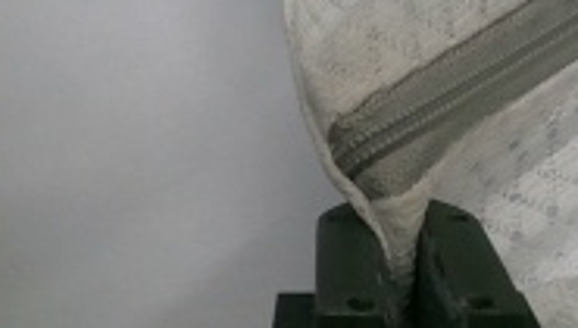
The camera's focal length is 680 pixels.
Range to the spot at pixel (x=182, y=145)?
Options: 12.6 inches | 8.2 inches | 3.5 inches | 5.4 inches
5.4 inches
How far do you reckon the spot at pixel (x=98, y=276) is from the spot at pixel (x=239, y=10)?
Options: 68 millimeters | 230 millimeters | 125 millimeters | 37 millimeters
68 millimeters
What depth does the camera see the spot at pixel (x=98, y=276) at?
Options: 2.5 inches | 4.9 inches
4.9 inches
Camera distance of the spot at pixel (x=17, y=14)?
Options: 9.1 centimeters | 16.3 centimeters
16.3 centimeters
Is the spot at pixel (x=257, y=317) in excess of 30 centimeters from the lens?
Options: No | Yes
No
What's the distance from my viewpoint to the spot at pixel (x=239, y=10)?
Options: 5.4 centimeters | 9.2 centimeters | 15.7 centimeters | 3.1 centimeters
15.7 centimeters
